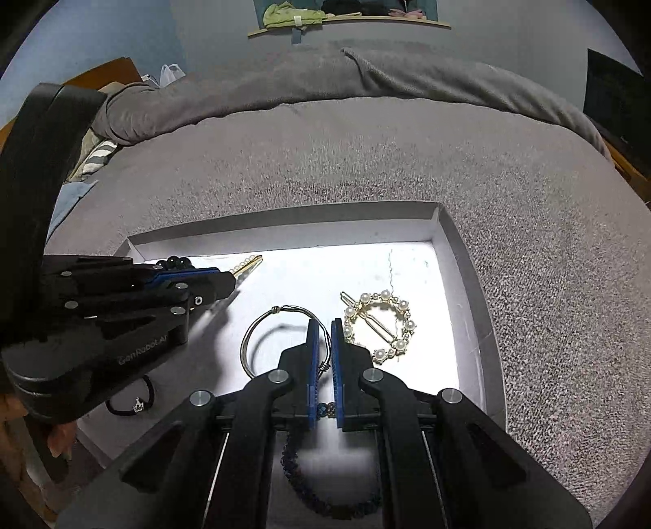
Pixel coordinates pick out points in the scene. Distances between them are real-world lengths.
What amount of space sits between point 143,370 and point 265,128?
456 mm

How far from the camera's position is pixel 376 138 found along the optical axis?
30.8 cm

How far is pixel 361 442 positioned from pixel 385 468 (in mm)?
63

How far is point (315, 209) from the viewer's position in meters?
0.166

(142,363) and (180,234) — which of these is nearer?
(142,363)

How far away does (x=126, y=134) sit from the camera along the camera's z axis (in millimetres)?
621

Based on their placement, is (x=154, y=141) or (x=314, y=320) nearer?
(x=314, y=320)

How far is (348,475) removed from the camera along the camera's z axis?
87mm

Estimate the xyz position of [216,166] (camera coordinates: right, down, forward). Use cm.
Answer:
(-16.1, -15.2, 33.3)

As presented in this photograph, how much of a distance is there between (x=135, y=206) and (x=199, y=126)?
13.27 inches

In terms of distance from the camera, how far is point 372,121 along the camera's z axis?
0.355 meters

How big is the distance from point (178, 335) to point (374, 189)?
0.206 meters

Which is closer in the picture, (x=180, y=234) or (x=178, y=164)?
(x=180, y=234)

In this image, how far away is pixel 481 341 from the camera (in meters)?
0.096

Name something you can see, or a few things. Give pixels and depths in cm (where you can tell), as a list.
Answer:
- thin silver bangle [261, 330]
- white tray [460, 261]: 12.5 cm
- round pearl hair clip [381, 326]: 13.4 cm
- black hair tie [134, 403]
- pearl hair pin [248, 265]: 18.5 cm
- dark blue beaded bracelet [326, 505]

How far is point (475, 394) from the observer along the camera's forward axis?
0.295 feet

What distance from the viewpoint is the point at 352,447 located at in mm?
97

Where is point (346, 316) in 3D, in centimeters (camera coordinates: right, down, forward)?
(1.4, 2.9, 14.3)
